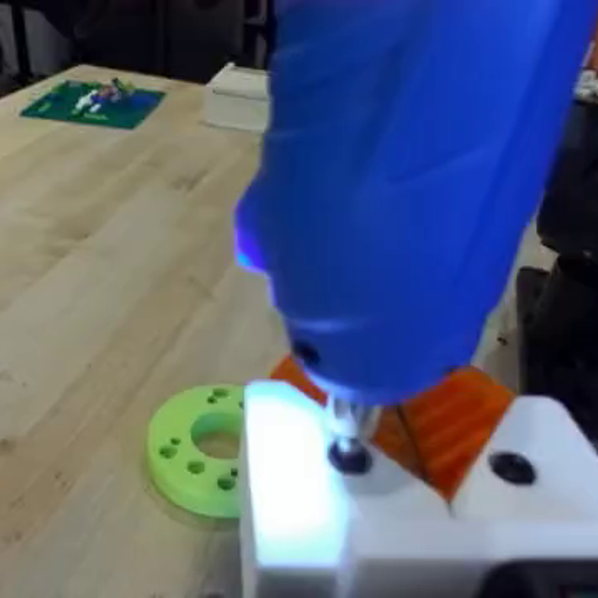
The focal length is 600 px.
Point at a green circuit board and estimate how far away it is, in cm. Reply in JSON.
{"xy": [93, 103], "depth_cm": 83.2}
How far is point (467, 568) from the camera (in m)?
0.068
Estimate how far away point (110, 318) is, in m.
0.462
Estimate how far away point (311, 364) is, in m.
0.086
